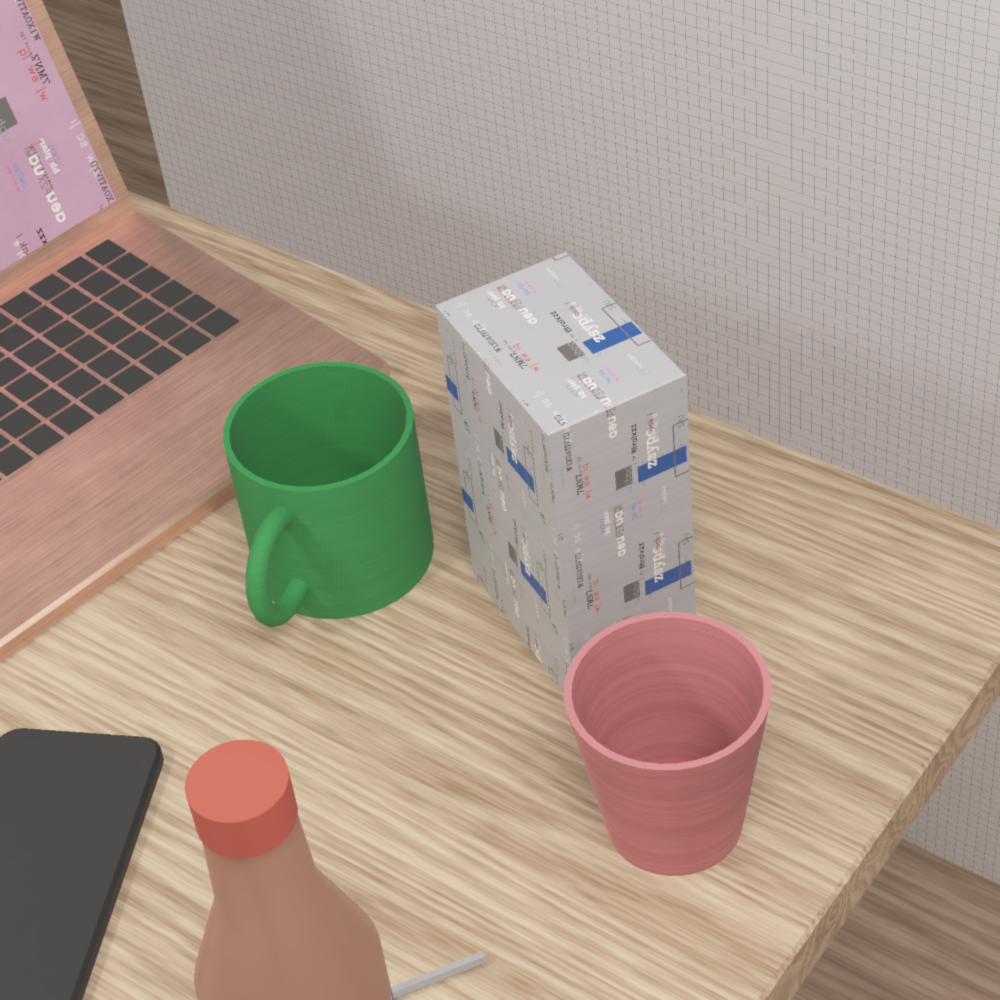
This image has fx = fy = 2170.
The vector from the mug located at (335,525) to point (339,562) has a length of 2 cm.
The vector from point (61,765) to the cup located at (670,717) has a length of 26 cm.
The vector from point (818,240) to the box located at (568,457) has a length of 57 cm.
The vector from point (431,329) to point (761,878) has a length of 38 cm.
The vector from point (65,760) to point (785,704) has a length of 31 cm.
The camera sees the cup located at (670,717) at a depth of 88 cm.
In this photo, of the box located at (568,457) and point (818,240), the more distant one is point (818,240).
